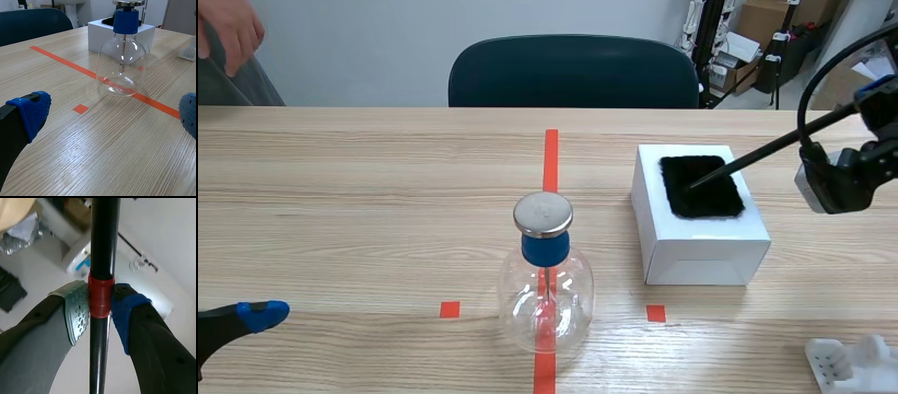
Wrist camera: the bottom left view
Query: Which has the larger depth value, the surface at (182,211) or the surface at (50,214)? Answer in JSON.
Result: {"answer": "surface at (50,214)"}
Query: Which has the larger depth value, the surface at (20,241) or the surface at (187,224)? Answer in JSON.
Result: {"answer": "surface at (20,241)"}
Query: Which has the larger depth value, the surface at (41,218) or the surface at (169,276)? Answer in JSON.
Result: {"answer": "surface at (169,276)"}
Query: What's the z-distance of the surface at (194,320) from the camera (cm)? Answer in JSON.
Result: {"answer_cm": 250}
